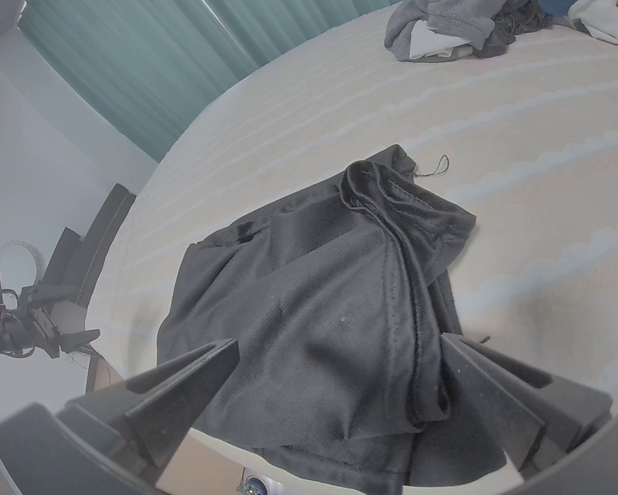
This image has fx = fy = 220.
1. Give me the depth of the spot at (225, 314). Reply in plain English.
The picture puts the spot at (225, 314) at a depth of 0.169 m.
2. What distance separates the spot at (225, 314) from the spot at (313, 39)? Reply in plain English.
Straight-line distance, the spot at (225, 314) to the spot at (313, 39): 1.244 m.
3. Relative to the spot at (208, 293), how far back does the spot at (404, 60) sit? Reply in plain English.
The distance from the camera to the spot at (404, 60) exceeds that to the spot at (208, 293) by 0.059 m.
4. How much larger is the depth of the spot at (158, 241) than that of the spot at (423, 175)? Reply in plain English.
The camera's distance to the spot at (158, 241) is greater than its distance to the spot at (423, 175) by 0.264 m.
